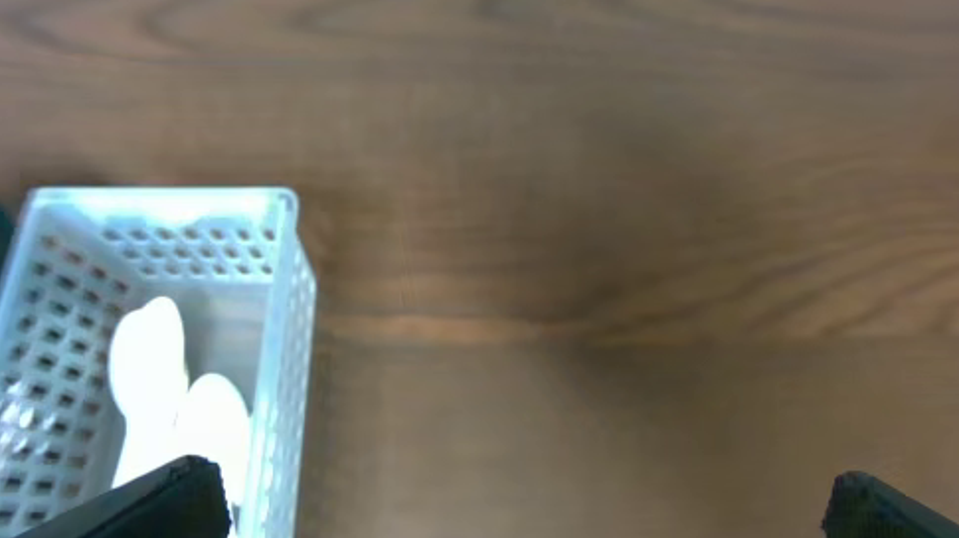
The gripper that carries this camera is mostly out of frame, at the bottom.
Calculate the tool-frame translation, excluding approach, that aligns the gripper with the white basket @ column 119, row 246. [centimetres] To center the white basket @ column 119, row 246 on the tool axis, the gripper moves 21.0 cm left and 5.1 cm down.
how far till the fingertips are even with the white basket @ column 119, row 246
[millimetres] Approximately 236 mm.
